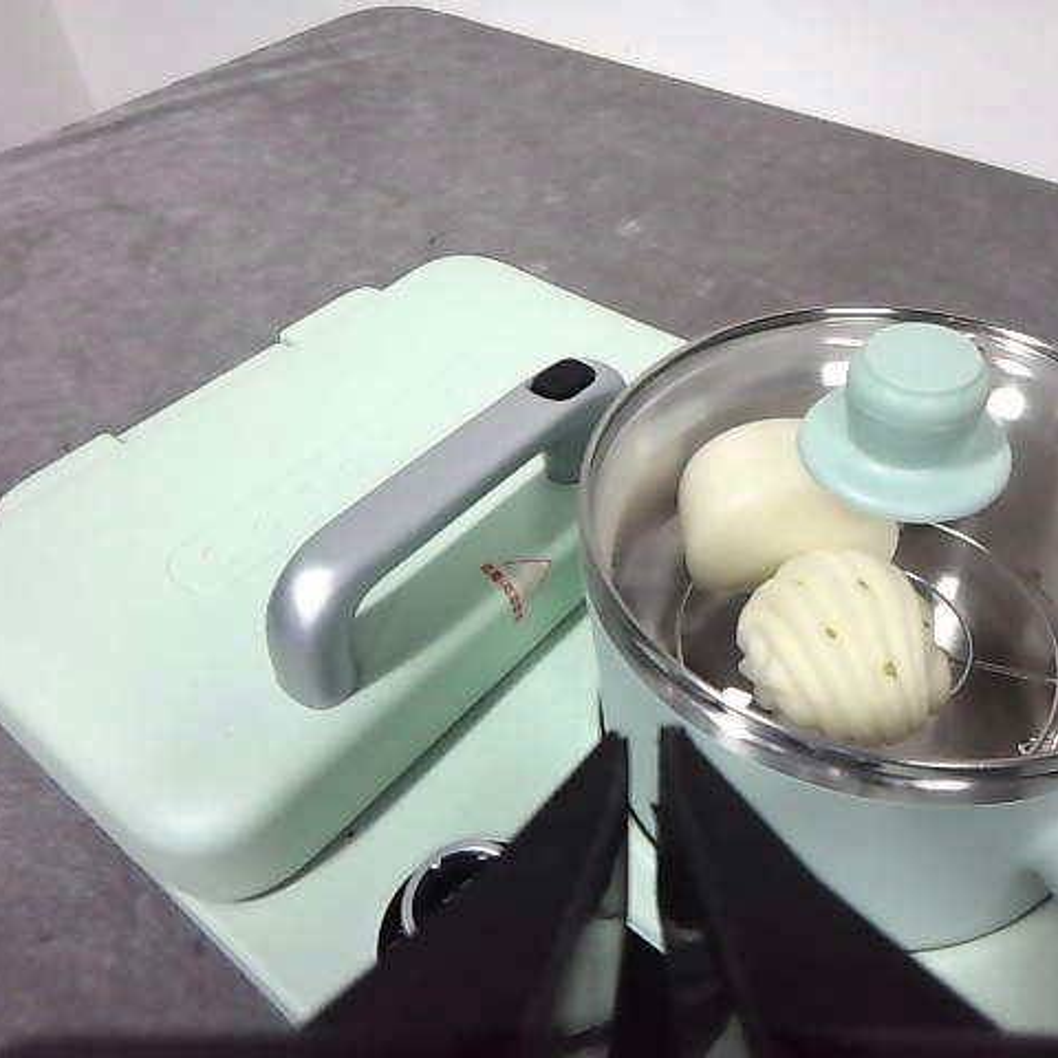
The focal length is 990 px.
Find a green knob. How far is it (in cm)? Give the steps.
Location: (911, 426)
Edge pixels: (875, 335), (924, 520)
Apparent span = sqrt((924 - 875)^2 + (520 - 335)^2) = 191 px
Physical span ≈ 4.2 cm
Depth = focal length * physical span / apparent span = 990 * 4.2 / 191 = 21.8 cm
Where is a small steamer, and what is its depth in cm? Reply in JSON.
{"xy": [911, 640], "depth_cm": 24.8}
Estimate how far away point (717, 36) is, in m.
0.729
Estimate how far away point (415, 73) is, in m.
0.782
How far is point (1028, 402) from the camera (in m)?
0.282
